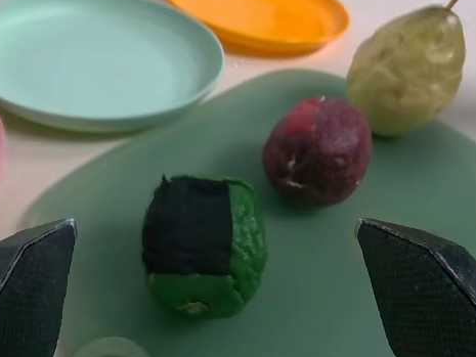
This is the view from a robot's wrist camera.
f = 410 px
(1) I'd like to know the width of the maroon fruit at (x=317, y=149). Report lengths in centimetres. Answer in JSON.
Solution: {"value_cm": 5.2}
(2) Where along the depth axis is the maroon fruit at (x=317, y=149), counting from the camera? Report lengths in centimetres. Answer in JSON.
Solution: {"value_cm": 19.4}
